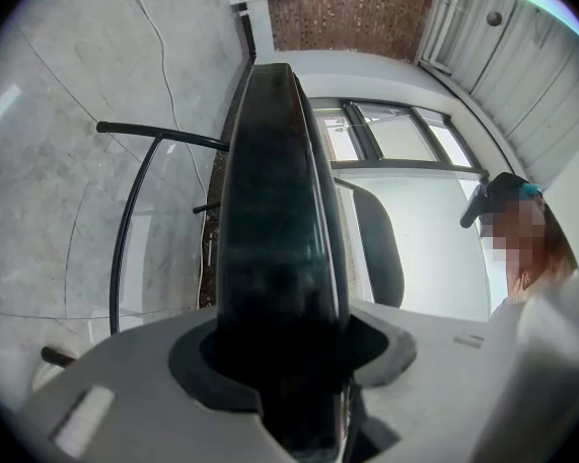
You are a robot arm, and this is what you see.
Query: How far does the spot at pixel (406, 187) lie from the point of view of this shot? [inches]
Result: 37.4
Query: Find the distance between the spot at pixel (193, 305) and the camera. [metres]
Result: 0.481
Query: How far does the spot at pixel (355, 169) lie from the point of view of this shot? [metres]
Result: 0.909
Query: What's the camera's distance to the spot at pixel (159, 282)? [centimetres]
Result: 35.2
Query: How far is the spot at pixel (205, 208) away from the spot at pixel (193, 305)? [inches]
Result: 14.9
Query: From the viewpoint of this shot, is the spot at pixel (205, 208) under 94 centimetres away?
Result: yes
